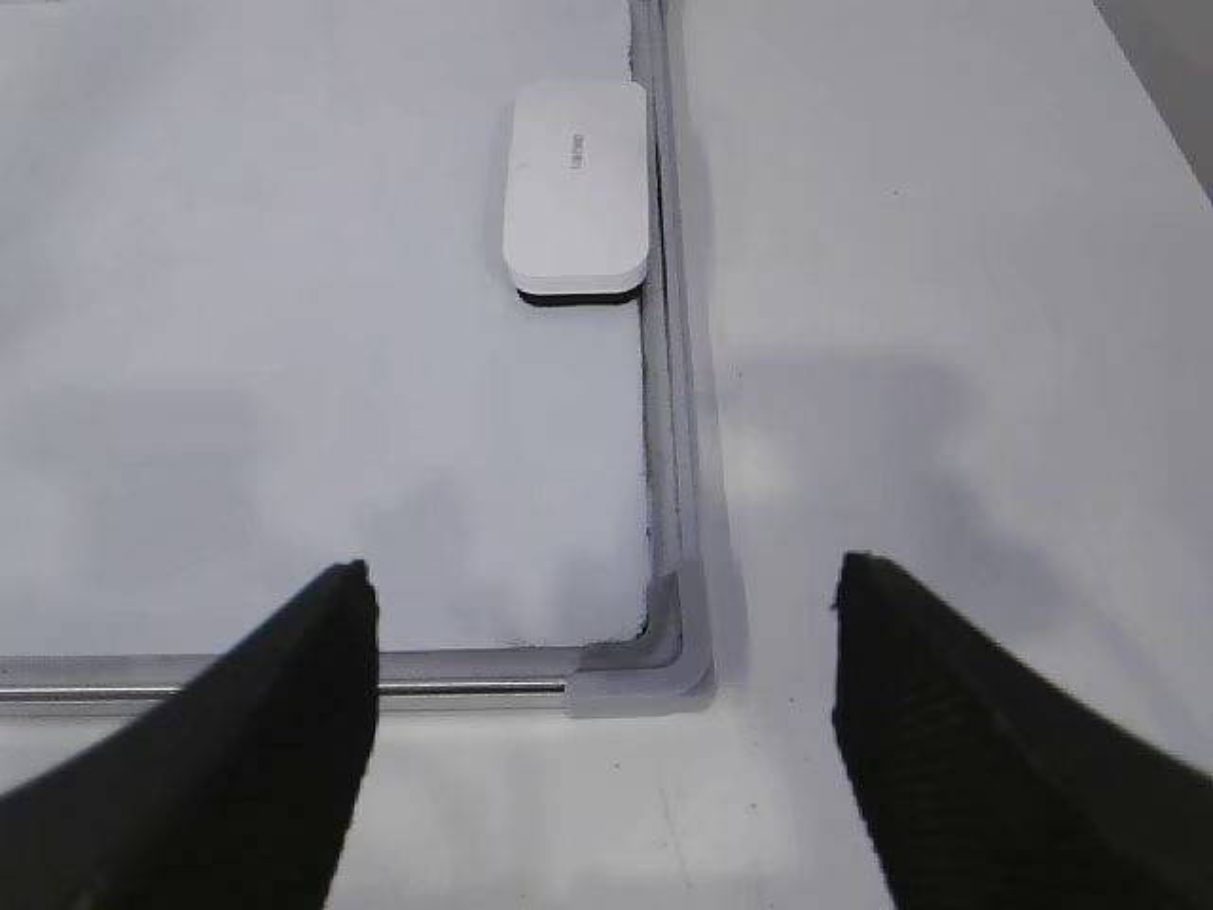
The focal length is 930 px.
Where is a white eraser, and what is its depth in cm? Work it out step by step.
Position in the image: (575, 241)
Edge pixels: (506, 193), (649, 193)
Size in the image = 649 - 506 = 143 px
Real size: about 6.0 cm
Depth = focal length * real size / size in the image = 930 * 6.0 / 143 = 39.0 cm
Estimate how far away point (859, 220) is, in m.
0.429
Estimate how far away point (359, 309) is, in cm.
39.8
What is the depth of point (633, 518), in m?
0.335
